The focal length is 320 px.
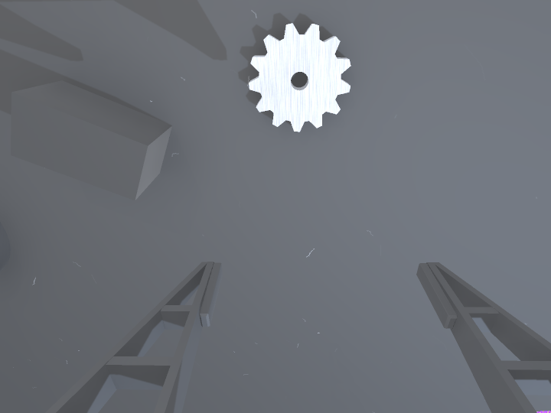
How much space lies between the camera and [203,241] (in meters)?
0.224

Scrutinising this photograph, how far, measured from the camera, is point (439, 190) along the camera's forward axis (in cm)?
19.8

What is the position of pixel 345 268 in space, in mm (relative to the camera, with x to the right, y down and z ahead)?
(50, 44, 231)

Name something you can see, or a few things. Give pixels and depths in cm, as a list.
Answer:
- gear (295, 60): 15.8 cm

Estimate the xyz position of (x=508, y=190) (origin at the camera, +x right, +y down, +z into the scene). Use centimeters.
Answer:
(14.1, -1.0, 19.7)

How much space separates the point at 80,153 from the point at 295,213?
0.404 ft

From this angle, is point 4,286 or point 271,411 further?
point 271,411

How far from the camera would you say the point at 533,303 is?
0.239 metres

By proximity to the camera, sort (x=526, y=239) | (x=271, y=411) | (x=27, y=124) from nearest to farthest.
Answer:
(x=27, y=124) < (x=526, y=239) < (x=271, y=411)

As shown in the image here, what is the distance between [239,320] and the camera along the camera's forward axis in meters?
0.260

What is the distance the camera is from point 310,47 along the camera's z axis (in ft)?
0.508

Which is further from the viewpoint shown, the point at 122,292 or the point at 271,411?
the point at 271,411

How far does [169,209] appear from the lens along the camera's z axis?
212 millimetres

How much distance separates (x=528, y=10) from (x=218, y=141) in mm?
166

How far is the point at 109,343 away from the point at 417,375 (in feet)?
0.889

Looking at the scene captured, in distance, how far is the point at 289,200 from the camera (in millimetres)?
206

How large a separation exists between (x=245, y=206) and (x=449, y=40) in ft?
0.467

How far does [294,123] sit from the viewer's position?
0.173 m
